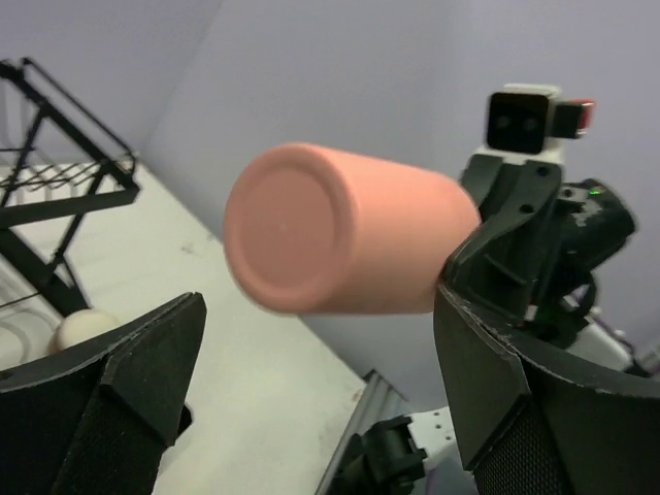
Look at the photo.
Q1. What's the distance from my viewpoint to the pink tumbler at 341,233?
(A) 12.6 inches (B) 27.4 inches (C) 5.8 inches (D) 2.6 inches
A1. (C) 5.8 inches

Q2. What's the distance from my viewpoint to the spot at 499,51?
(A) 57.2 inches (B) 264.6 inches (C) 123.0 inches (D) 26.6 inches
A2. (D) 26.6 inches

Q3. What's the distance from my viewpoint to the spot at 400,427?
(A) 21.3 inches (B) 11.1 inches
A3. (A) 21.3 inches

